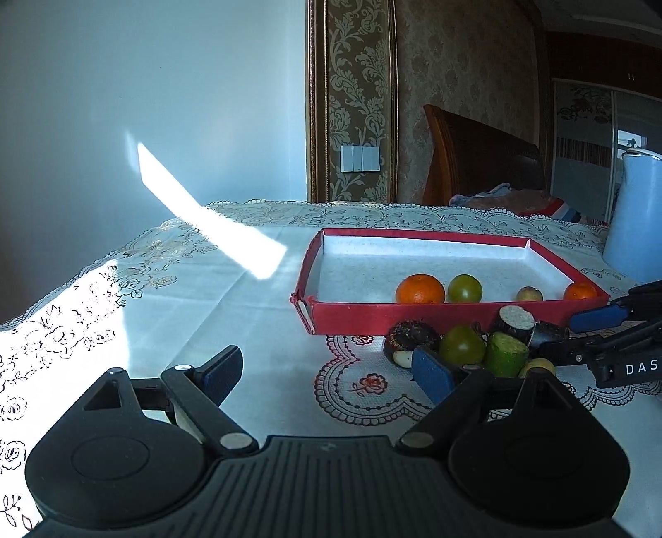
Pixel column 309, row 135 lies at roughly 84.9 centimetres from the camera.
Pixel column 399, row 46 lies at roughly 99.0 centimetres from the camera.
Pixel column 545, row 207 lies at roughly 138.5 centimetres from the camera.
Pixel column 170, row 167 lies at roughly 73.3 centimetres from the camera.
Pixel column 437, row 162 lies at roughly 122.5 centimetres from the camera.
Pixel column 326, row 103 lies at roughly 85.1 centimetres from the camera.
